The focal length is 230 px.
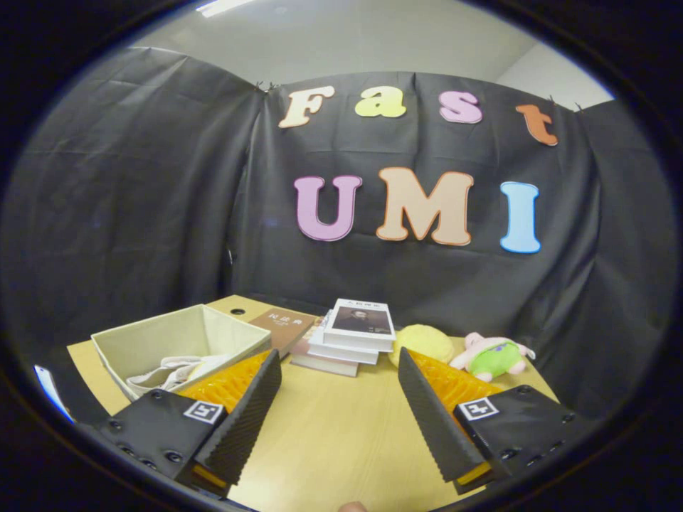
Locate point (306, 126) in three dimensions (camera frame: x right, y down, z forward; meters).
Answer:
(-0.176, -0.754, 1.007)

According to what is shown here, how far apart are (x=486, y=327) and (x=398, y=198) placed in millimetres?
684

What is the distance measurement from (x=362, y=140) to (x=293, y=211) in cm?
48.9

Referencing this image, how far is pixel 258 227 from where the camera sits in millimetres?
1082

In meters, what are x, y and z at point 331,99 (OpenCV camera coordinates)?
(-0.053, -0.938, 0.954)

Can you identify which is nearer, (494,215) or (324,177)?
(494,215)

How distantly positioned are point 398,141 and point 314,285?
814 millimetres

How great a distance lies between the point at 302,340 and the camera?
56.3cm

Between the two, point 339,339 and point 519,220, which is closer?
point 339,339

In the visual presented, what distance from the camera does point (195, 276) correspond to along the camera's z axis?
0.92 metres

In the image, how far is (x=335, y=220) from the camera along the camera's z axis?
97.6 centimetres

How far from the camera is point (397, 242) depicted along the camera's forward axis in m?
0.89

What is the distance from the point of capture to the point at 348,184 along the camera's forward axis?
37.14 inches

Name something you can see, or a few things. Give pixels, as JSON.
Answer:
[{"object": "table", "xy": [339, 441]}]

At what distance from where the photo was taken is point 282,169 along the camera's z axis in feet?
3.47

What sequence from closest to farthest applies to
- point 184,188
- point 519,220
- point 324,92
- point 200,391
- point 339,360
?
point 200,391, point 339,360, point 519,220, point 184,188, point 324,92

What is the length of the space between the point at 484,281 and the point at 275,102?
1.54 meters

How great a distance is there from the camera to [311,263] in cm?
102.8
